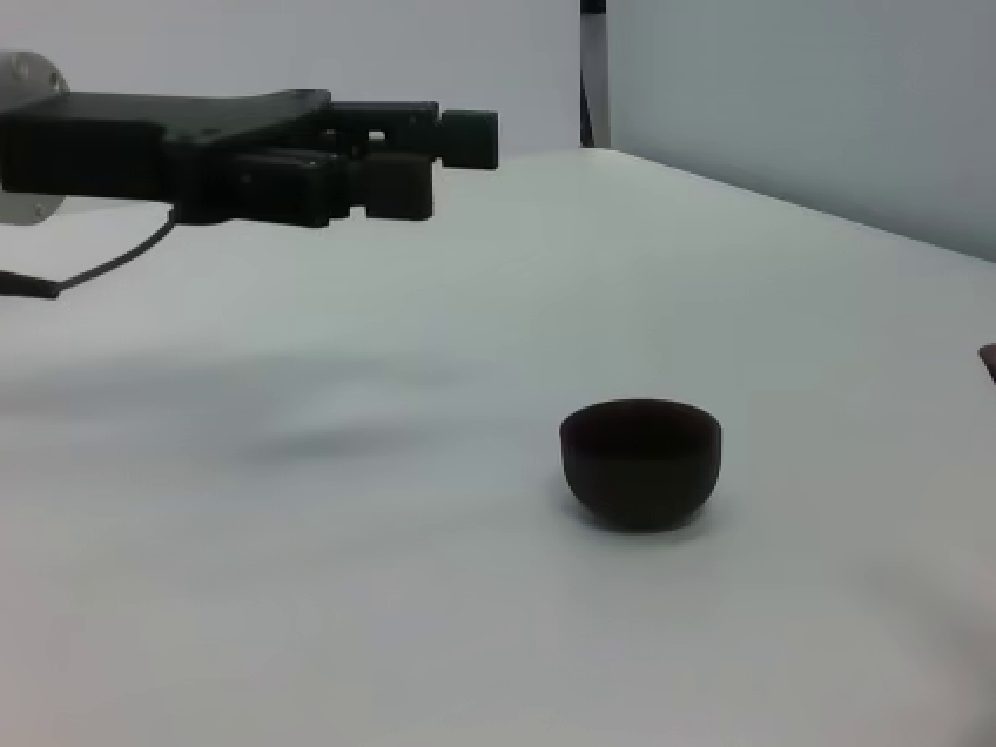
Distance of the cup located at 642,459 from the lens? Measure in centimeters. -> 43.2 centimeters
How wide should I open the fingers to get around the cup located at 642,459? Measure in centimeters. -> 4.8 centimeters
